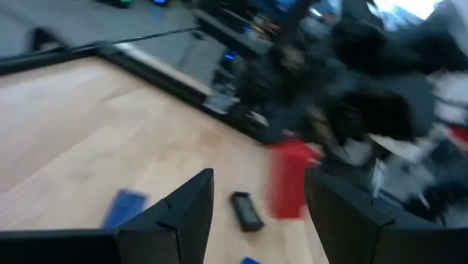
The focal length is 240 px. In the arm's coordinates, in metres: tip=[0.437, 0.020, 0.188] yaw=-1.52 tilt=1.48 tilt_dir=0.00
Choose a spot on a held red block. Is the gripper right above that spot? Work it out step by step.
Held red block: pixel (291, 180)
Where the gripper would land: below the picture
Gap right in the picture ≈ 0.048 m
Gap up in the picture ≈ 0.056 m
Picture right, in the arm's axes = (cos(yaw), sin(yaw)) = (cos(-1.52), sin(-1.52)) = (0.051, -0.999)
Picture up, in the arm's axes = (-sin(yaw), cos(yaw)) = (0.999, 0.051)
Move = gap right * picture right + gap up * picture up = 0.048 * (0.051, -0.999) + 0.056 * (0.999, 0.051) = (0.058, -0.045) m
Target = tip + move = (0.437, 0.020) + (0.058, -0.045) = (0.495, -0.025) m
Length of the move = sqrt(0.058^2 + (-0.045)^2) = 0.073 m
Lined up (within 0.02 m)? 0.073 >= 0.02, so no
